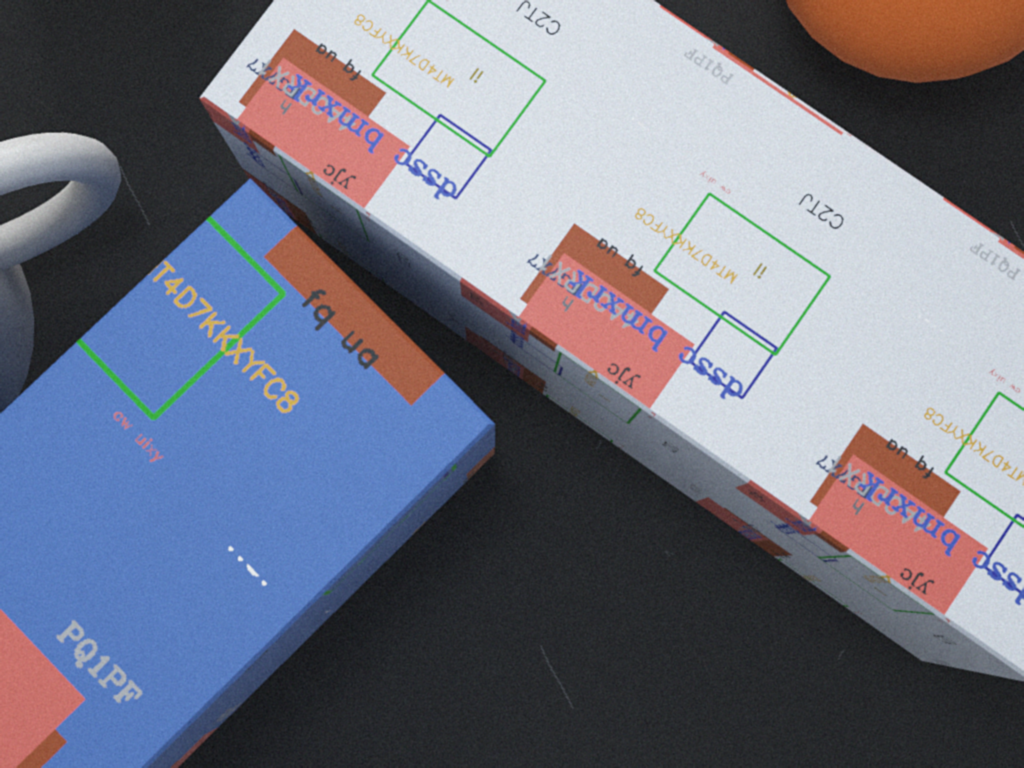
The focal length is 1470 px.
distance camera the spot at (111, 440)
(in cm)
28.5 centimetres.
Is the spot at (402, 645) nearer the camera than the spot at (160, 459) is?
Nope.
Between the spot at (112, 286) and the spot at (319, 59), which is further from where the shot was taken?
The spot at (112, 286).
Which is the far one, the spot at (219, 569) or the spot at (301, 200)?
The spot at (301, 200).
